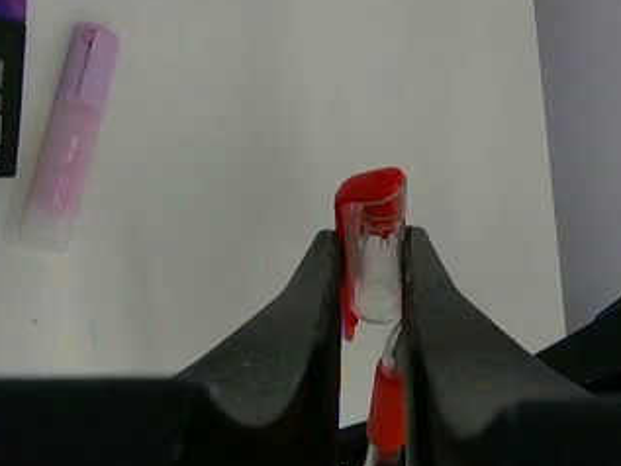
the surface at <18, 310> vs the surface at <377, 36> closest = The surface at <18, 310>.
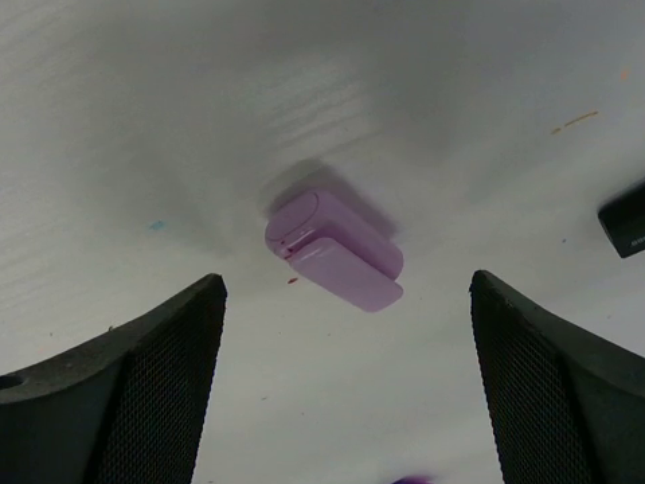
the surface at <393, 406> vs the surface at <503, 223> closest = The surface at <503, 223>.
